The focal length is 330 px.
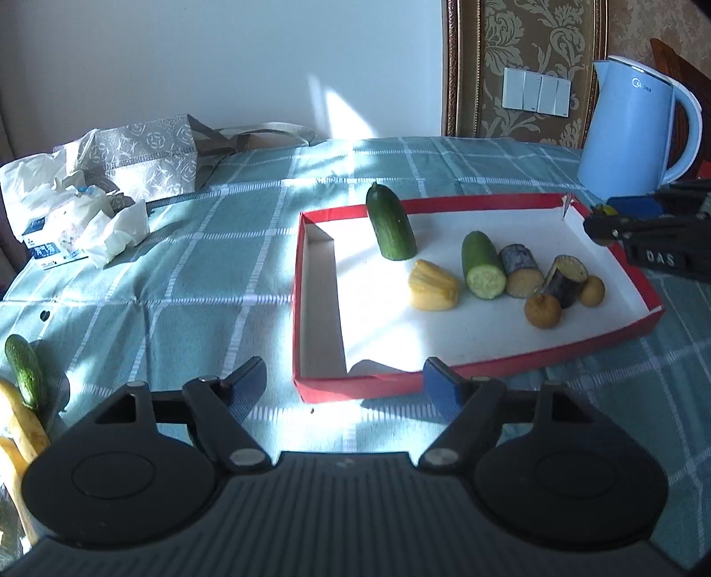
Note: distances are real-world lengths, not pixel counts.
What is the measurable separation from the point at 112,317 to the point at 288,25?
0.61 m

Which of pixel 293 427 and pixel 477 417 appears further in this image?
pixel 293 427

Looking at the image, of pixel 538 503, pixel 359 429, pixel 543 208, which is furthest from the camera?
pixel 543 208

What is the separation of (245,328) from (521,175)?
0.43m

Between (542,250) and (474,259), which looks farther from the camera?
(542,250)

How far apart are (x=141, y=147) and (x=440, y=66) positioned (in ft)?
1.81

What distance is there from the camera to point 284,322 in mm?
258

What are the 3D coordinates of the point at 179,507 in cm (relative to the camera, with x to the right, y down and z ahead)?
(-2.7, 3.7, 4.0)

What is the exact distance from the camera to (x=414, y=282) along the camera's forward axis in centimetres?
24.3

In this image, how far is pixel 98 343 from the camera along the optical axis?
248 mm

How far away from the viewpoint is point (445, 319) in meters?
0.24

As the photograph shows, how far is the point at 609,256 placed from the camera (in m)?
0.26

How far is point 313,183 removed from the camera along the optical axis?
421 millimetres

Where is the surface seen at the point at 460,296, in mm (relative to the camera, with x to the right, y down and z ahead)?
(94, 12, 261)

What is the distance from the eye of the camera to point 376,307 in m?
0.26

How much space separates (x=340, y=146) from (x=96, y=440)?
1.771 ft

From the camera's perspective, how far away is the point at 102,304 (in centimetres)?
28.6

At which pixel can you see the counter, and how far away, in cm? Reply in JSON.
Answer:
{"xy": [200, 275], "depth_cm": 30.6}
